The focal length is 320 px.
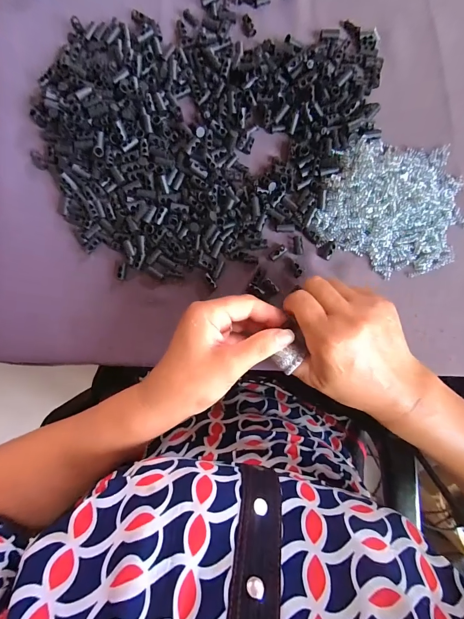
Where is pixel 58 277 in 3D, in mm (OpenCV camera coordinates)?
(-182, -34, 331)

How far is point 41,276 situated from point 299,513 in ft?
1.06

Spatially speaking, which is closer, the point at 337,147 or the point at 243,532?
the point at 243,532

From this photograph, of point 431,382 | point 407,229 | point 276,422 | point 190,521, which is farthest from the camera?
point 276,422

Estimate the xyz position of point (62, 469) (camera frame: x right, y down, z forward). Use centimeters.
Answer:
(-13.5, 12.7, 25.2)

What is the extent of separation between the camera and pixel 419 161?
30.8 cm

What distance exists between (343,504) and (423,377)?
0.12 m

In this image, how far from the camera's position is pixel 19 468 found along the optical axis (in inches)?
9.95

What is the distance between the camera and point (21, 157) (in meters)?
0.33

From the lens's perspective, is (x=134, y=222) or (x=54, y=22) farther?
(x=54, y=22)

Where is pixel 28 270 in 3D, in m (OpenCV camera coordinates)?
(-0.210, -0.040, 0.327)

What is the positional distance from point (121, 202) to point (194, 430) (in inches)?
9.53

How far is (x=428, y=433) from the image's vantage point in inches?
9.64

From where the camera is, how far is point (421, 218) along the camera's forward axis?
304 mm

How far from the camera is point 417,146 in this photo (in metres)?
0.32

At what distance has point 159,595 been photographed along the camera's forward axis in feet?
0.56

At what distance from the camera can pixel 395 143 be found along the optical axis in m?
0.32

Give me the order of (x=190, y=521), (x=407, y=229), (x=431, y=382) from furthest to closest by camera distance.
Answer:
1. (x=407, y=229)
2. (x=431, y=382)
3. (x=190, y=521)

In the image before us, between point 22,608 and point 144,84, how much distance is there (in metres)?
0.40

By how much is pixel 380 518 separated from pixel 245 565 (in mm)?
108

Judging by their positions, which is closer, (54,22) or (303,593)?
(303,593)

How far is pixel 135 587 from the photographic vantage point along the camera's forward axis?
0.557 ft

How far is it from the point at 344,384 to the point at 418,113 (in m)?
0.28
